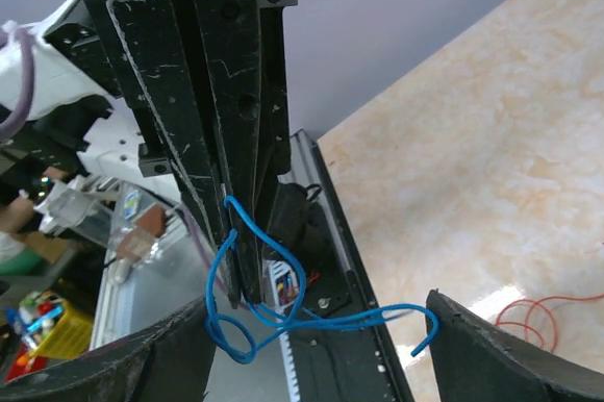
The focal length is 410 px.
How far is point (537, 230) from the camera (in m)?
0.432
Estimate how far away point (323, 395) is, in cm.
47.4
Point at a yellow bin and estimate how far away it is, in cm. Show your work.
Position in the image: (68, 341)
Opposite edges: (53, 358), (82, 314)
Apparent size = sqrt((82 - 53)^2 + (358 - 314)^2) = 53 px
Actual size ≈ 29.4 cm
Depth = focal length * actual size / apparent size = 410 * 29.4 / 53 = 227.4 cm
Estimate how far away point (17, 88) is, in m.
0.351
